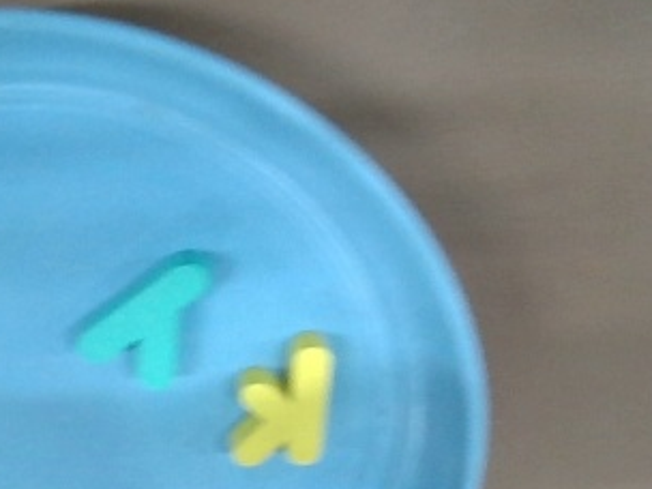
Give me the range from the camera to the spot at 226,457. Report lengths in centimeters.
20.5
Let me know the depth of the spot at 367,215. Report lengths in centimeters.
17.5
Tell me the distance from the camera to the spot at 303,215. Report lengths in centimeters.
18.1
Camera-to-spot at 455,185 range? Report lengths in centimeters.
19.0
